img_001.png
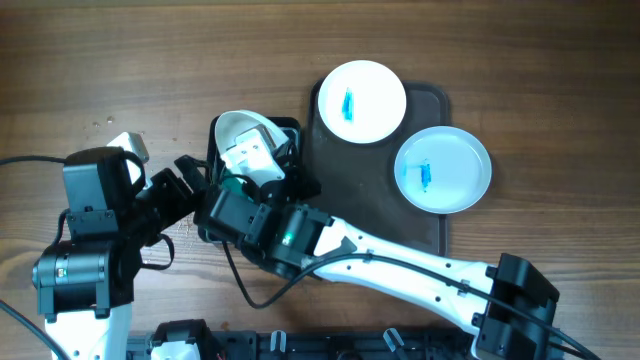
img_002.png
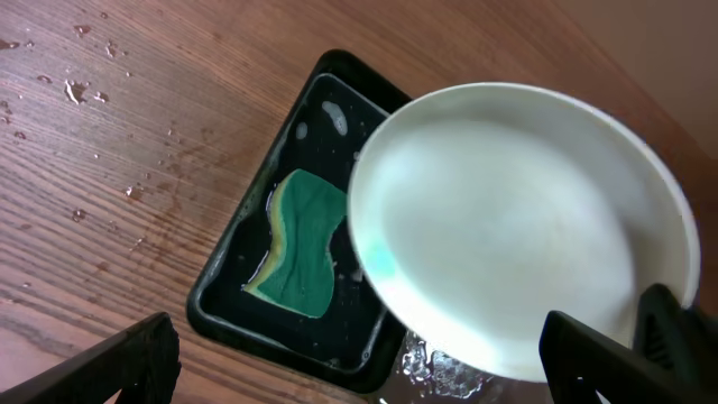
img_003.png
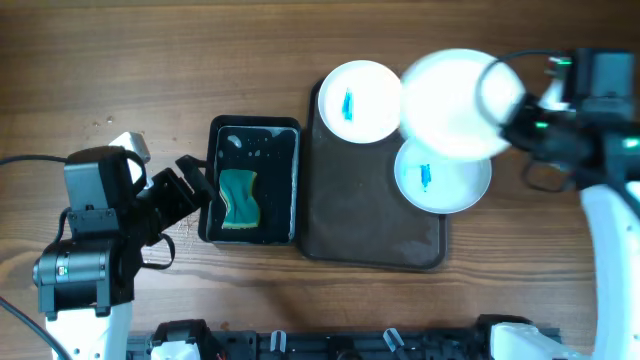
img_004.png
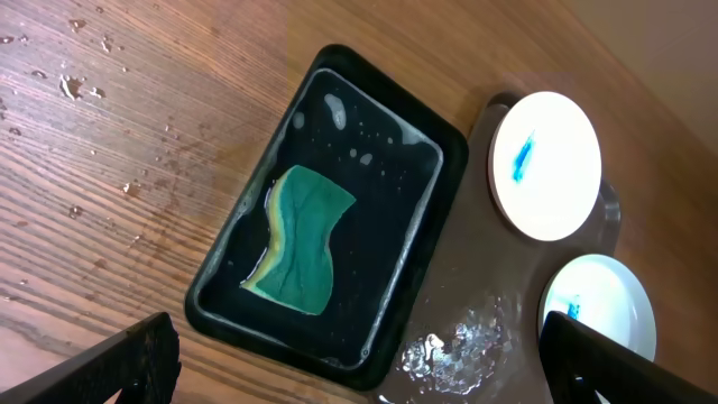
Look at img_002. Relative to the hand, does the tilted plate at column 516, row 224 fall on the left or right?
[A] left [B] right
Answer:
[B]
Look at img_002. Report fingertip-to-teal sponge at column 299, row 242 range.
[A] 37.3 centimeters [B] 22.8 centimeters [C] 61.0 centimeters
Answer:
[B]
